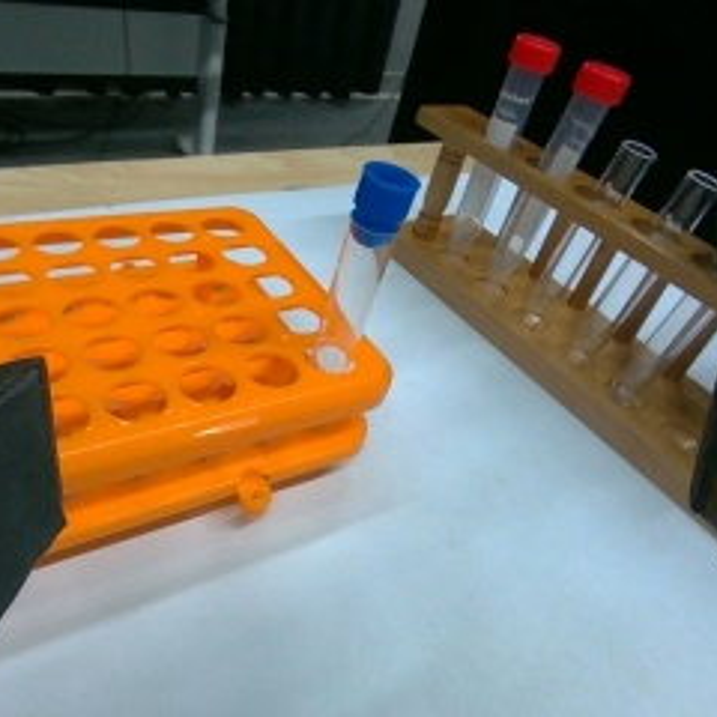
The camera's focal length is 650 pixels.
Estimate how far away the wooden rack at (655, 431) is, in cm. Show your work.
Real size ~ 8.7 cm
Edge pixels: (578, 414), (679, 238)
Size in the image = sqrt((679 - 578)**2 + (414 - 238)**2) = 203 px
Depth = focal length * real size / size in the image = 650 * 8.7 / 203 = 27.9 cm
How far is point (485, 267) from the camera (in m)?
0.367
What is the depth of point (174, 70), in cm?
171.2
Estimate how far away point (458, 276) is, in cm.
35.3
